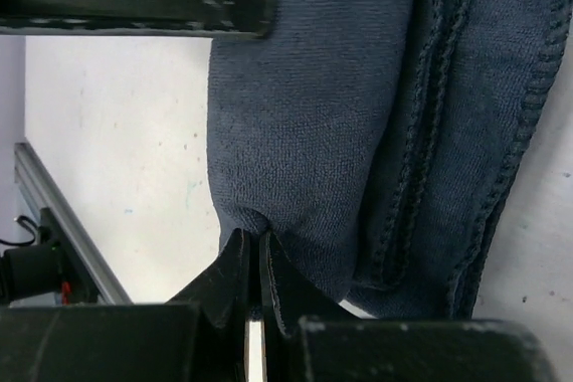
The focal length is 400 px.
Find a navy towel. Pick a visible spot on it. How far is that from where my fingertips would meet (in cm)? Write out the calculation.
Where the fingertips would meet: at (255, 238), depth: about 14.9 cm
Navy towel: at (370, 129), depth: about 13.0 cm
Ahead = object depth - fingertip depth = 13.0 - 14.9 = -1.9 cm
Right of the fingertips: about 3.8 cm
Down from the fingertips: about -3.8 cm
Straight-line distance = sqrt(ahead^2 + right^2 + down^2) = sqrt((-1.9)^2 + 3.8^2 + (-3.8)^2) = 5.7 cm
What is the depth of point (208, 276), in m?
0.097
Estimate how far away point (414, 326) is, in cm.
3.3
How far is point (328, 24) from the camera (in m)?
0.119
